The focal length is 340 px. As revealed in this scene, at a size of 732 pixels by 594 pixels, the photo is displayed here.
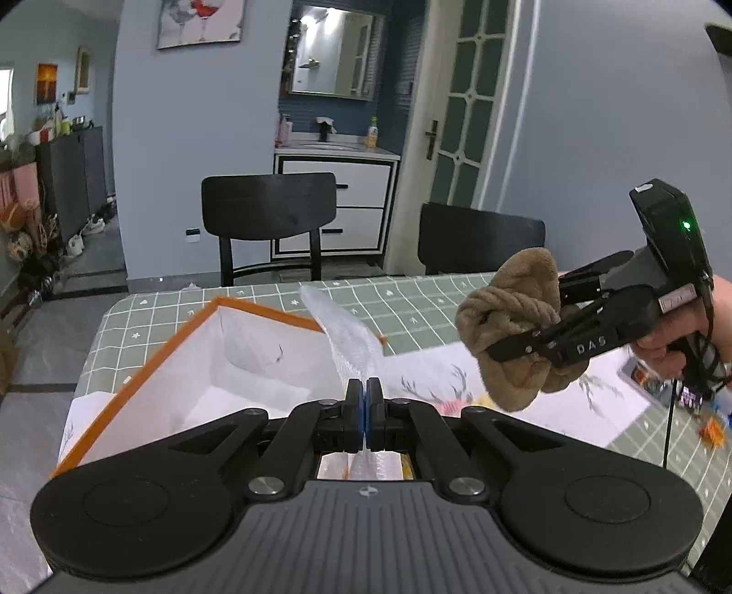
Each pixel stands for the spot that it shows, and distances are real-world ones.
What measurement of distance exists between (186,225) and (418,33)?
178.2 cm

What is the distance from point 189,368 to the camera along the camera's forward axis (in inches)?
13.44

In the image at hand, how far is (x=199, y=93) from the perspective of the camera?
1314 millimetres

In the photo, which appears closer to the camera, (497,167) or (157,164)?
(497,167)

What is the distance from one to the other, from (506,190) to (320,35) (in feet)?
5.518

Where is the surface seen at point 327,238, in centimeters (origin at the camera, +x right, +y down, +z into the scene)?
(-25.4, -42.2, 214.1)

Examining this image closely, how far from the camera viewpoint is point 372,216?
7.075ft

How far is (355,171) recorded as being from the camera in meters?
1.941

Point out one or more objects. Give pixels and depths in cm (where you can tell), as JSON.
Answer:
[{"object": "clear bubble-wrap sheet", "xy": [348, 338]}, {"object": "orange box", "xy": [175, 388], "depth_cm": 32.0}]

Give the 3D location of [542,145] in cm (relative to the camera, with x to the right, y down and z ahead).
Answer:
(63.7, -58.5, 103.4)

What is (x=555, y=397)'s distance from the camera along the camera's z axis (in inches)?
18.48

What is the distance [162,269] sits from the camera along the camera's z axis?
177.6 cm

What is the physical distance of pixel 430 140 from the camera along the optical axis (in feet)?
6.019

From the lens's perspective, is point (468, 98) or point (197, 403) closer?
point (197, 403)

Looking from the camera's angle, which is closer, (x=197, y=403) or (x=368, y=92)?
(x=197, y=403)

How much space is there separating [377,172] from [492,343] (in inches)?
75.82

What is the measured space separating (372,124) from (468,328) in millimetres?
2203

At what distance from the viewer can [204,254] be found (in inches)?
72.01
